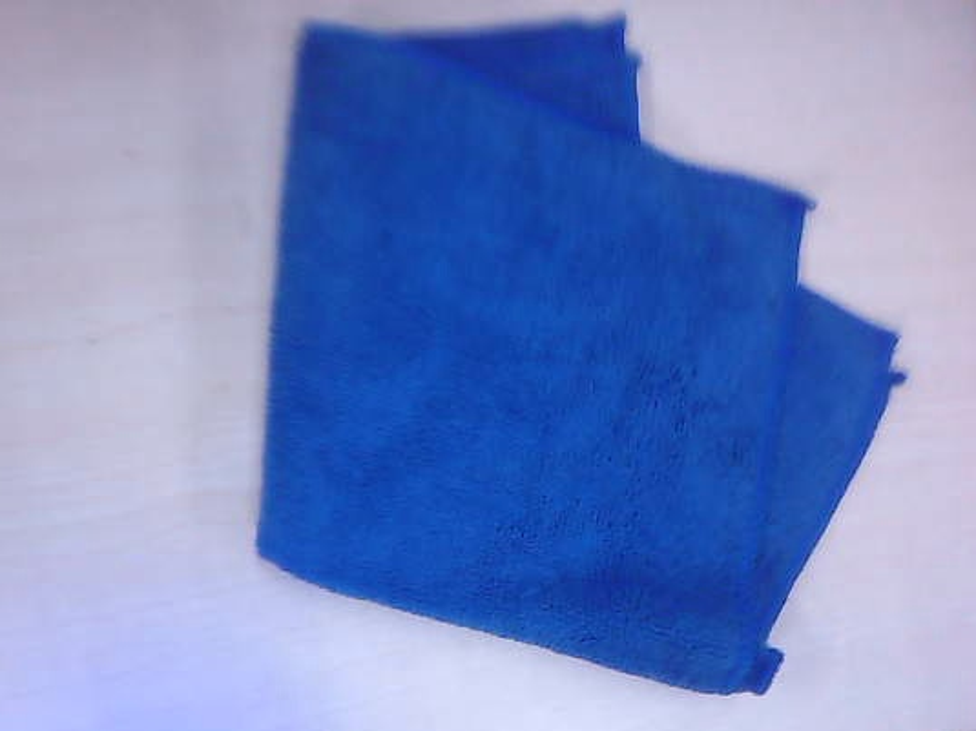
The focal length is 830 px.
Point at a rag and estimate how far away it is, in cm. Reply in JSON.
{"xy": [553, 365], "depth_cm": 26.2}
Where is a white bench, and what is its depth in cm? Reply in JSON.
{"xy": [42, 365], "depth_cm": 27.3}
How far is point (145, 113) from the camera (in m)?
0.275
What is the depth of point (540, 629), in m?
0.259
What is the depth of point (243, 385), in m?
0.276
